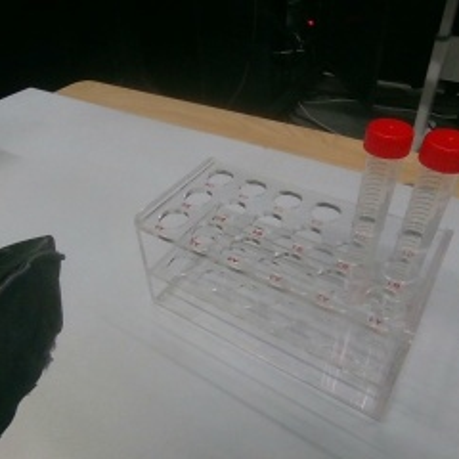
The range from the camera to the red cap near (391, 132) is 18.5 cm.
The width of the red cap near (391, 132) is 1.9 cm.
